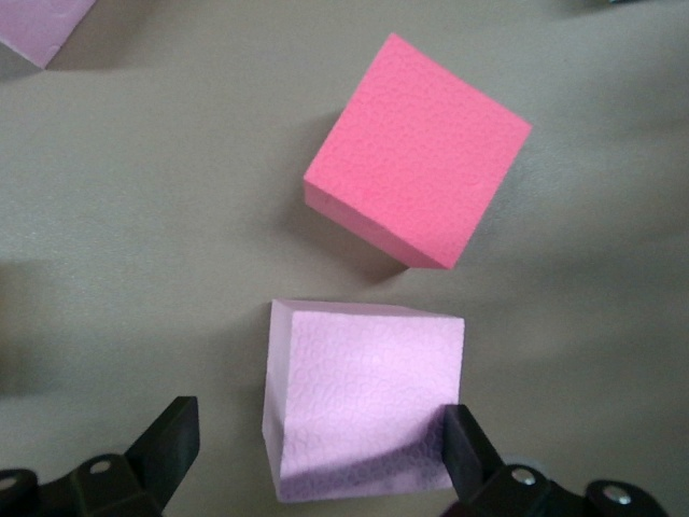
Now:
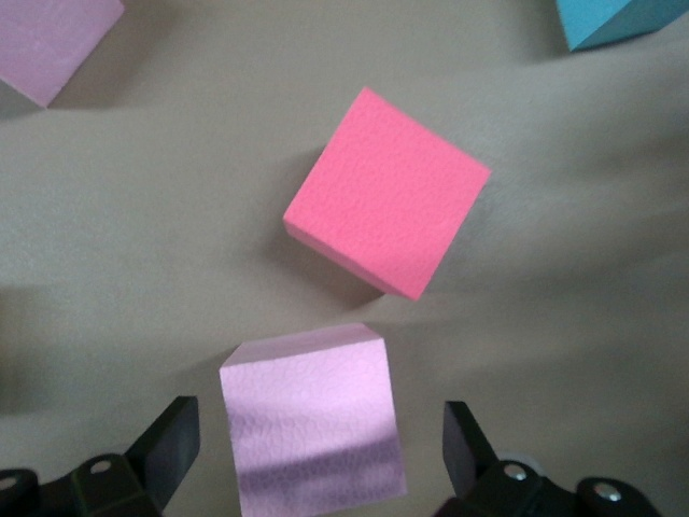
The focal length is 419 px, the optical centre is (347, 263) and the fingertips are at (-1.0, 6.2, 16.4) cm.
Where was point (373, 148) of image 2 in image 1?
[402, 100]
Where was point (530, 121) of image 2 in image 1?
[564, 80]
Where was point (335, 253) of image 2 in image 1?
[360, 218]
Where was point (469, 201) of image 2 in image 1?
[508, 160]
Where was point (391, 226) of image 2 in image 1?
[422, 187]
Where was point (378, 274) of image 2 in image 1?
[408, 240]
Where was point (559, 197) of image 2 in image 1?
[595, 163]
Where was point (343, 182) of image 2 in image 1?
[370, 138]
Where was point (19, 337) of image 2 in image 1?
[22, 315]
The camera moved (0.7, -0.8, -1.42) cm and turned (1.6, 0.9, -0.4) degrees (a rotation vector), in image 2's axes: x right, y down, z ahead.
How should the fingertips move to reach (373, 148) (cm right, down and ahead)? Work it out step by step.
In image 1: (402, 100)
Lens distortion: small
With the camera's turn undone = (402, 100) rotated by (-1.6, -0.9, 0.4) degrees = (396, 114)
Disparity in y = 114 - 148 = -34 px
Pixels from centre = 114 - 263 = -149 px
Depth = (focal length * move down - pixels from centre * move ahead) / disparity = (419 * (-0.8) - (-149) * (-1.42)) / (-34) = (-335.2 - 211.58) / (-34) = -546.78 / (-34) = 16.1 cm
Right of the camera = (x - centre x) * depth / focal length = (373 - 347) * 16.1 / 419 = 1.0 cm
Down from the camera = (y - centre y) * depth / focal length = (148 - 263) * 16.1 / 419 = -4.4 cm
Offset = (right, down, depth) - fingertips = (1.0, -4.4, 16.1) - (-1.0, 6.2, 16.4) = (2.0, -10.6, -0.3) cm
Between the fingers? no
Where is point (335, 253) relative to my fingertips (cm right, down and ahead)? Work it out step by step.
In image 1: (360, 218)
Lens distortion: small
With the camera's turn undone = (360, 218) rotated by (-1.6, -0.9, 0.4) degrees = (354, 230)
Disparity in y = 230 - 253 = -23 px
Pixels from centre = 230 - 263 = -33 px
Depth = (focal length * move down - pixels from centre * move ahead) / disparity = (419 * (-0.8) - (-33) * (-1.42)) / (-23) = (-335.2 - 46.86) / (-23) = -382.06 / (-23) = 16.6 cm
Right of the camera = (x - centre x) * depth / focal length = (335 - 347) * 16.6 / 419 = -0.5 cm
Down from the camera = (y - centre y) * depth / focal length = (253 - 263) * 16.6 / 419 = -0.4 cm
Offset = (right, down, depth) - fingertips = (-0.5, -0.4, 16.6) - (-1.0, 6.2, 16.4) = (0.5, -6.6, 0.2) cm
Between the fingers? no
